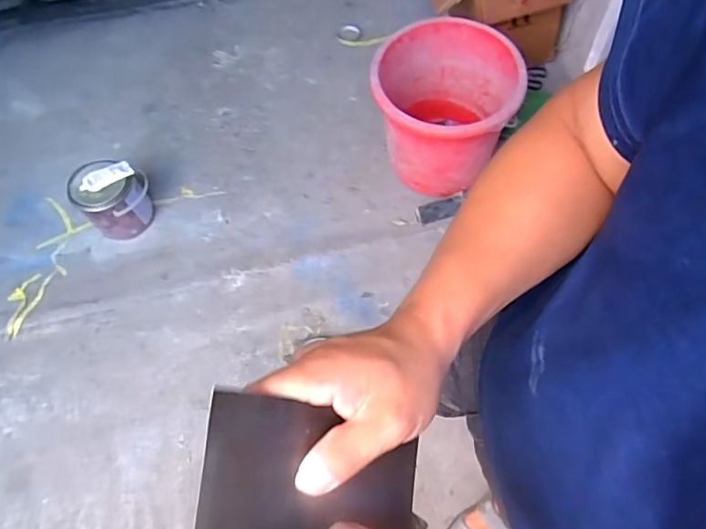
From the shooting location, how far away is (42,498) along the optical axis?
127.7 centimetres

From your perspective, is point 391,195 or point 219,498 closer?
point 219,498

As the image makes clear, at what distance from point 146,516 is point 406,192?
109.8 centimetres

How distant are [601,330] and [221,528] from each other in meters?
0.224

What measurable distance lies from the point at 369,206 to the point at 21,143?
1194 millimetres

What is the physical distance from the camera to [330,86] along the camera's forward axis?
1886mm

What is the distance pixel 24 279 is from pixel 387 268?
1034mm

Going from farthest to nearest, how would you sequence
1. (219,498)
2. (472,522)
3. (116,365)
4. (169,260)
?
(169,260) → (116,365) → (472,522) → (219,498)

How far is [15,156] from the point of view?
5.849ft

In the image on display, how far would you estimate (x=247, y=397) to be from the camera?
0.250m

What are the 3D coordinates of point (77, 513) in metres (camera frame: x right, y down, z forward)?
(-0.649, 0.589, 1.266)

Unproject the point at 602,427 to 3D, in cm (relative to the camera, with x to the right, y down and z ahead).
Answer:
(14.4, 9.4, 28.9)

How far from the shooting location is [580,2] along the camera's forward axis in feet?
5.179

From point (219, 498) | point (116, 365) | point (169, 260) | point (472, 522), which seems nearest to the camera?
point (219, 498)

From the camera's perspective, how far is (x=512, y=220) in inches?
13.08

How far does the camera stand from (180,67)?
1982mm

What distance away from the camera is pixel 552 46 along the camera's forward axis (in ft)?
5.655

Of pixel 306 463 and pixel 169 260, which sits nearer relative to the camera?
pixel 306 463

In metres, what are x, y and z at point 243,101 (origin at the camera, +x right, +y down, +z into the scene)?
(-0.372, -0.559, 1.844)

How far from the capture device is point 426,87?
1.580 metres

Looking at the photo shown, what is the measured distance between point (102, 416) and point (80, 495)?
18.5 cm

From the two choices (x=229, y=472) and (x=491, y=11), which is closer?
(x=229, y=472)

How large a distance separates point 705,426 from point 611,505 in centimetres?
9.3
